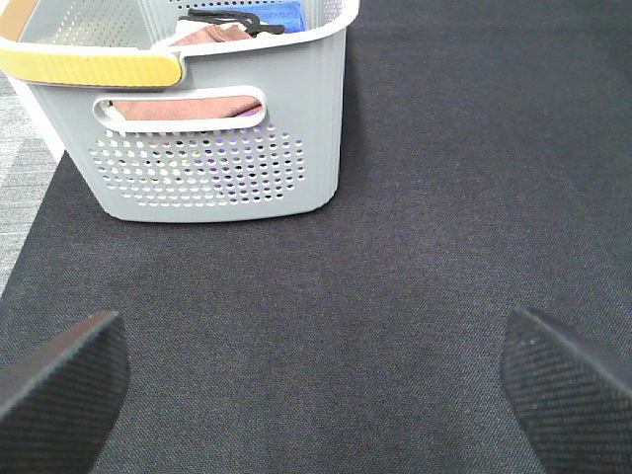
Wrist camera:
Q1. Does the camera see the grey perforated basket @ (217, 148) at a greater distance than the yellow handle strip @ (89, 65)? Return a boolean.
A1. true

Q2. Tell me how much more distant the spot at (40, 229) is than the spot at (277, 113).
A2. about 11.0 cm

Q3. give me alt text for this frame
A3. A perforated grey basket of assorted items sits on a dark woven surface, with gripper fingers at the lower corners.

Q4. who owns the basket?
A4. can't tell from the photo

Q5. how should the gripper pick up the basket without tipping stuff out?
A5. lift by the rim, keep it level

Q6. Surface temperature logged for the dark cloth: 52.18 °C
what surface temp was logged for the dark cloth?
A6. The dark cloth was logged at 52.18 °C.

